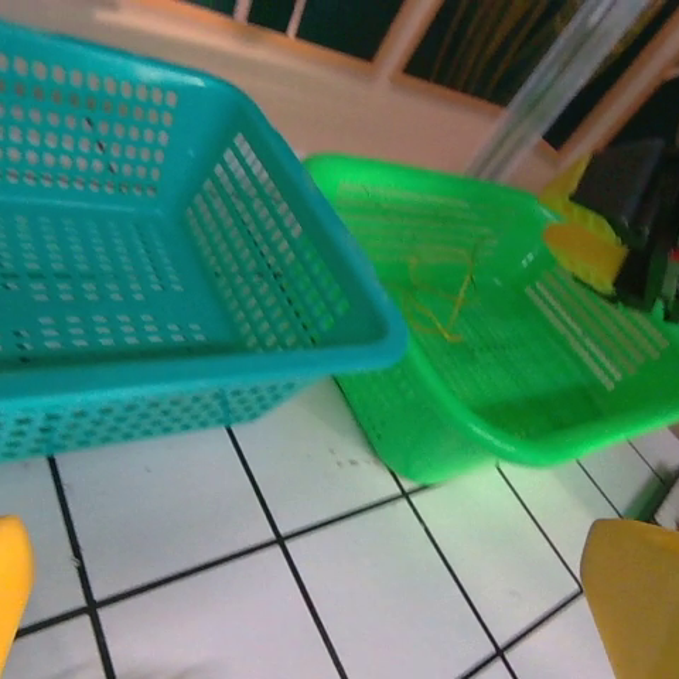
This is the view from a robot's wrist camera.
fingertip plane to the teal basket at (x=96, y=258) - 29 centimetres
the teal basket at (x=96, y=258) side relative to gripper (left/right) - Left
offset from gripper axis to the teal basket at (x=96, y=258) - 14 centimetres to the left; 4 centimetres down
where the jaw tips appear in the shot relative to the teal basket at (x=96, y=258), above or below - Below
